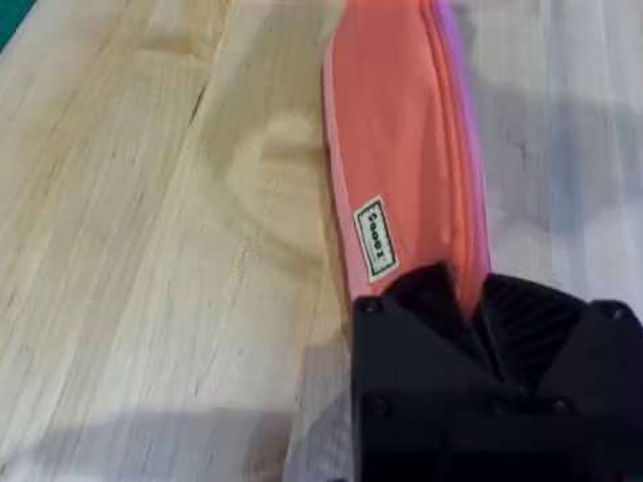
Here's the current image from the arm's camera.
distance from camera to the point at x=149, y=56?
31.1 cm

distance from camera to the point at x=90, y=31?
31.3 cm

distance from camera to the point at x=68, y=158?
27.5 cm

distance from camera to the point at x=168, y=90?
30.2 cm

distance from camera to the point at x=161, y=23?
32.3 cm

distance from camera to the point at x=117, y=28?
31.6 cm

